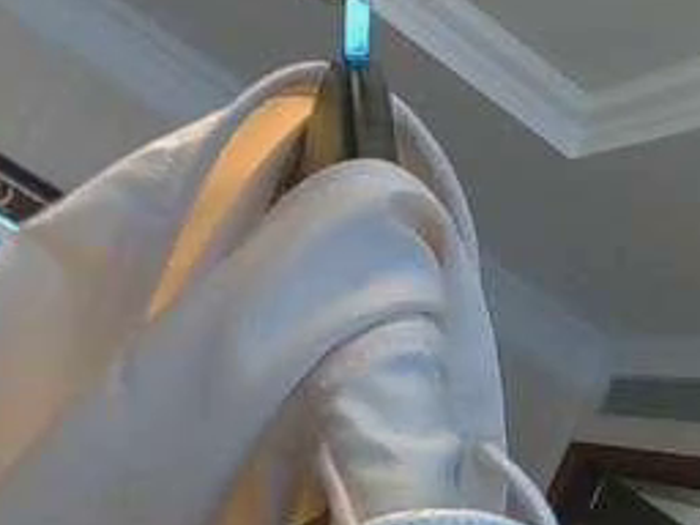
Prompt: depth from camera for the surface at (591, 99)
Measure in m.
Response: 2.793m.

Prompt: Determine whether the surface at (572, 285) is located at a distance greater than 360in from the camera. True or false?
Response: False.

